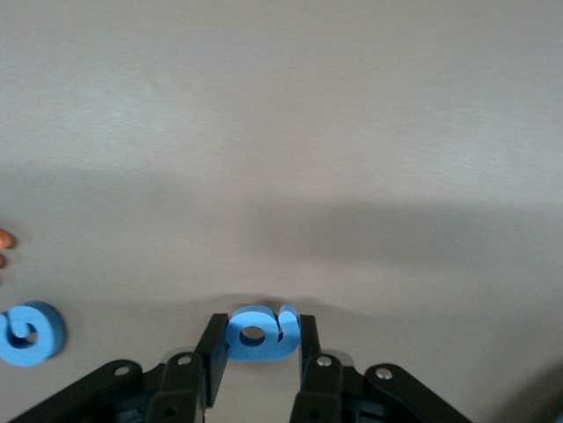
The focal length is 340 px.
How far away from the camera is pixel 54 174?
169 mm

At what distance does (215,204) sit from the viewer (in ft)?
0.564

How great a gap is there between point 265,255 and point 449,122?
0.114 meters

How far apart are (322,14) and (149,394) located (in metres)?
0.174

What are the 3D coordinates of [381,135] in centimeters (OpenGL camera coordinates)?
(4.8, 4.0, -17.0)

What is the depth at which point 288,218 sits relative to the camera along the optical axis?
0.174 m

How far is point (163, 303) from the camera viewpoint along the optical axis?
177 millimetres

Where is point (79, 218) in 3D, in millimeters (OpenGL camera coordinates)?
(-104, -2, -172)

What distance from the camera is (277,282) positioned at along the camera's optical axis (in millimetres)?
177

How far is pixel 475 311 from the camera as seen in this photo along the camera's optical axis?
181mm

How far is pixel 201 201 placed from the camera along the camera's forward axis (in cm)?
17.2

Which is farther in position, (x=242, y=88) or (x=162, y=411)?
(x=242, y=88)

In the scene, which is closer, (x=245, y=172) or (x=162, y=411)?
(x=162, y=411)

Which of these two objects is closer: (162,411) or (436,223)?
(162,411)

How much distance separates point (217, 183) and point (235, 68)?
0.186ft

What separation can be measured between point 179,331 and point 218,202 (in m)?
0.072

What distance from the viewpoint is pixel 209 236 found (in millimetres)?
174

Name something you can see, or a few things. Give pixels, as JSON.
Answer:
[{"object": "chunky blue foam letter", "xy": [261, 333]}]
